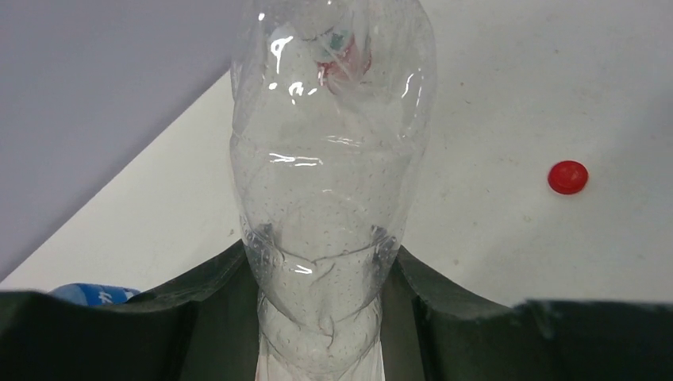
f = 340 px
<question>what depth is the surface at (175,186) at
Report lengths in centimeters. Format: JSON</question>
<answer>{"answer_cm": 53.6}</answer>
<question>what depth is the surface at (621,105) at
Report lengths in centimeters. Format: JSON</question>
<answer>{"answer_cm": 33.9}</answer>
<question>what depth is the surface at (644,90) at
Report lengths in centimeters. Format: JSON</question>
<answer>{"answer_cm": 33.6}</answer>
<question>what depth is the surface at (529,177) at
Report lengths in centimeters. Format: JSON</question>
<answer>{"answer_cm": 34.3}</answer>
<question>what depth is the surface at (429,159) at
Report lengths in centimeters. Format: JSON</question>
<answer>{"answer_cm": 39.3}</answer>
<question>what depth is the surface at (559,276) at
Report lengths in centimeters. Format: JSON</question>
<answer>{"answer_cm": 29.9}</answer>
<question>Checking: how far is the surface at (462,275) from my camera right now? Report lengths in centimeters. Format: JSON</question>
<answer>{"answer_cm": 32.9}</answer>
